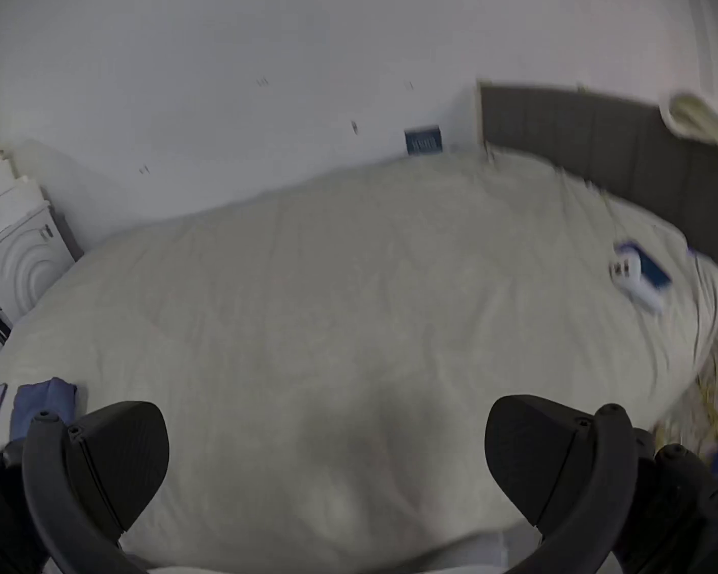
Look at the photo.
checking depth order, the point at (459, 149) or the point at (295, 36) nearer the camera?
1) the point at (295, 36) 2) the point at (459, 149)
1) the point at (295, 36)

Which is the more distant of the point at (462, 314) and the point at (291, 48)?
1) the point at (462, 314) 2) the point at (291, 48)
2) the point at (291, 48)

From where this photo was taken, how far away is the point at (207, 47)?
1) 76.6 cm 2) 34.7 cm 3) 51.6 cm
1) 76.6 cm

Calculate the distance from the point at (462, 314) to the point at (295, 36).
1) 52.0 cm 2) 116.9 cm 3) 78.0 cm 4) 34.7 cm
2) 116.9 cm

Estimate the distance between the camera and the point at (224, 144).
1) 102.6 cm 2) 56.4 cm 3) 186.7 cm
1) 102.6 cm

Does the gap between the lens and the point at (101, 139) exceed 35 cm?
1) Yes 2) No
1) Yes

distance from the point at (224, 144) to the point at (101, 139)?
1) 32.8 cm 2) 124.7 cm 3) 63.9 cm 4) 16.8 cm
3) 63.9 cm

